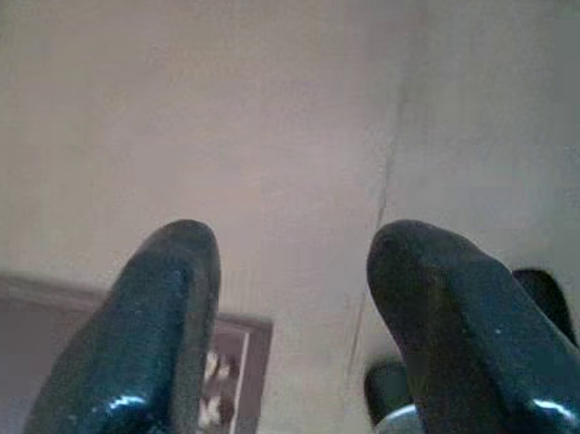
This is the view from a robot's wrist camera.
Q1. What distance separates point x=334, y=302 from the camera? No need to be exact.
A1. 65 cm.

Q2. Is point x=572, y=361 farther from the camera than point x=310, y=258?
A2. No.

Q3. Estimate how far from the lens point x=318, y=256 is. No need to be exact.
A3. 65 cm.

